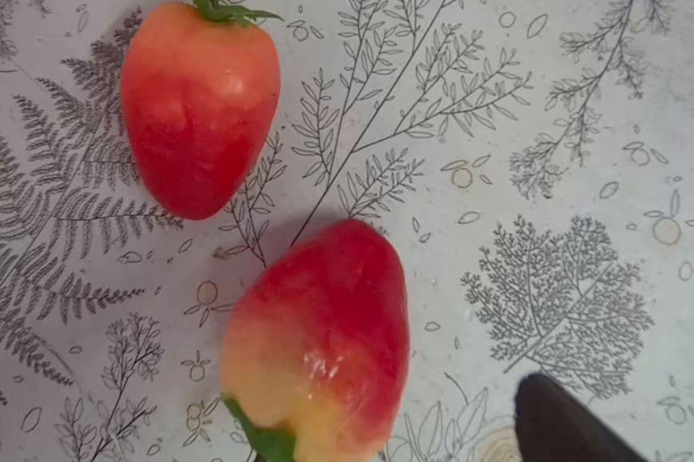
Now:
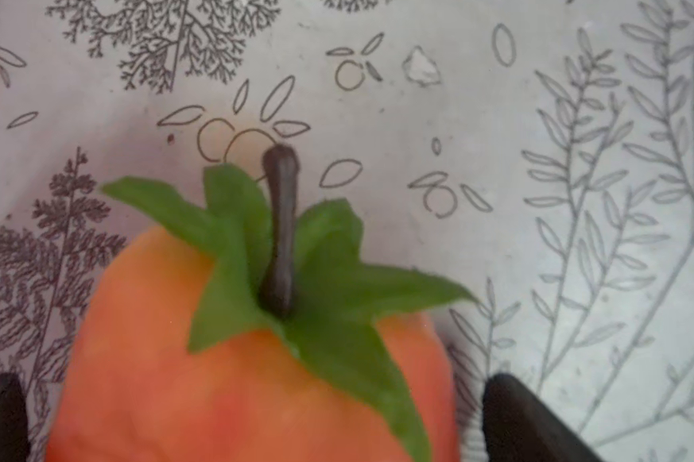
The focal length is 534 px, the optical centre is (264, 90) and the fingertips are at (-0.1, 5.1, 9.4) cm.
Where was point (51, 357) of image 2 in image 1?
[115, 101]
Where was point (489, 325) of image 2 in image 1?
[319, 89]
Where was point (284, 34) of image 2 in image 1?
out of view
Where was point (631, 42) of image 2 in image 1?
out of view
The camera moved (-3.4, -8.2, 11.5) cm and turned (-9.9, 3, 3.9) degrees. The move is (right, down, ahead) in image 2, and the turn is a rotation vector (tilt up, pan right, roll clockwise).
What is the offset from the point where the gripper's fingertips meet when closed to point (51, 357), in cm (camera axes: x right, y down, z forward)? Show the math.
Same point in image 1: (115, 101)
Lens distortion: small
With the camera's turn undone = (115, 101) rotated by (9.9, -3, -3.9) degrees = (81, 19)
Disparity in y = 19 - 357 = -338 px
Pixels from centre = 19 - 90 = -71 px
Depth = (focal length · move down - pixels from centre · move ahead) / disparity = (534 · (-8.2) - (-71) · 11.5) / (-338) = (-4378.8 - (-816.5)) / (-338) = -3562.3 / (-338) = 10.5 cm
Right of the camera ≈ -4.2 cm
Down from the camera ≈ 4.9 cm
From the fingertips = (right, down, depth) - fingertips = (-4.2, 4.9, 10.5) - (-0.1, 5.1, 9.4) = (-4.1, -0.2, 1.1) cm
Would the fingertips close on that exact spot? maybe
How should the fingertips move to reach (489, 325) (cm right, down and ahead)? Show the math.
Same point in image 1: (319, 89)
Lens distortion: small
With the camera's turn undone = (319, 89) rotated by (9.9, -3, -3.9) degrees = (288, -7)
Disparity in y = -7 - 325 = -332 px
Pixels from centre = -7 - 90 = -97 px
Depth = (focal length · move down - pixels from centre · move ahead) / disparity = (534 · (-8.2) - (-97) · 11.5) / (-332) = (-4378.8 - (-1115.5)) / (-332) = -3263.3 / (-332) = 9.8 cm
Right of the camera ≈ 4.1 cm
Down from the camera ≈ 4.0 cm
From the fingertips = (right, down, depth) - fingertips = (4.1, 4.0, 9.8) - (-0.1, 5.1, 9.4) = (4.2, -1.1, 0.4) cm
Would the fingertips close on that exact spot? maybe
